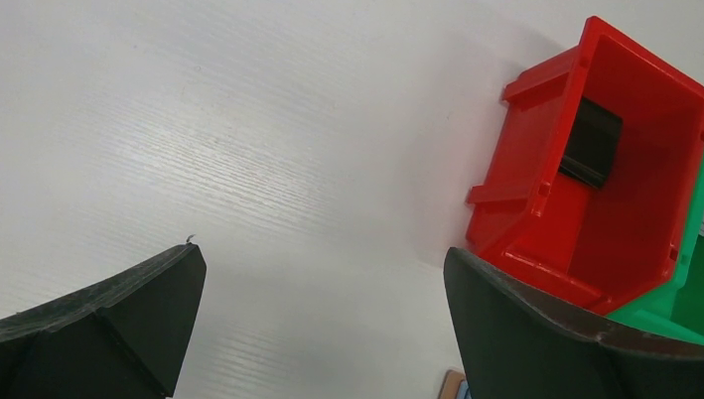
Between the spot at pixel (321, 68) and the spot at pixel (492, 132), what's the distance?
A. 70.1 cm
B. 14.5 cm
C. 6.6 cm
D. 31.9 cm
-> B. 14.5 cm
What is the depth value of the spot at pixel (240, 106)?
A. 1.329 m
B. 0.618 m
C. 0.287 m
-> C. 0.287 m
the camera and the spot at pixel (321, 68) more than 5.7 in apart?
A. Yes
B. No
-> A. Yes
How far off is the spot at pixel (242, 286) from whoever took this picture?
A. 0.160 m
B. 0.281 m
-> B. 0.281 m
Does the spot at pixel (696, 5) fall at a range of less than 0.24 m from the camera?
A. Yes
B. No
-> B. No
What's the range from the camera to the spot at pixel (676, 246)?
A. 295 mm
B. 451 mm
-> A. 295 mm
